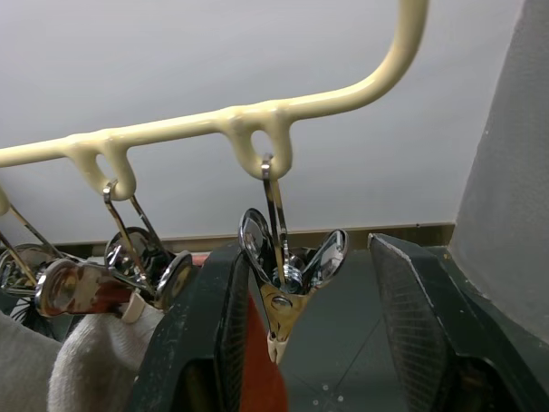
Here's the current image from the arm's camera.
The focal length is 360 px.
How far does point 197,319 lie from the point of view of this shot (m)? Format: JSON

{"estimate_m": 0.067}

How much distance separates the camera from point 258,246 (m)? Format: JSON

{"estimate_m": 0.103}

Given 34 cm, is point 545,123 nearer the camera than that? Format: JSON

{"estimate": false}

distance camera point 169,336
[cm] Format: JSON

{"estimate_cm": 6.5}

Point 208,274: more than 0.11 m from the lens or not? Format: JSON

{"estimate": false}

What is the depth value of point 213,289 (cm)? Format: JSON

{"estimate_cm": 7.4}

